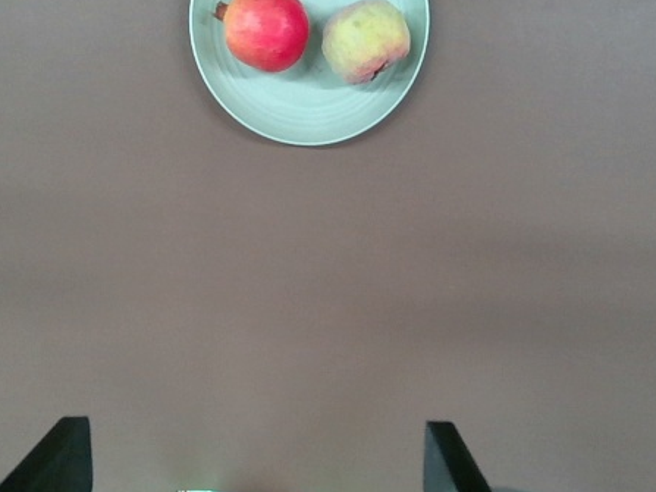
> Working leftmost-first in the camera view, which should be grasped before the other, the red fruit at (264,18) or the pale yellow-green fruit at (366,37)?
the red fruit
> Would it be a mistake to describe the red fruit at (264,18) as being to the left of the pale yellow-green fruit at (366,37) in this photo?
no
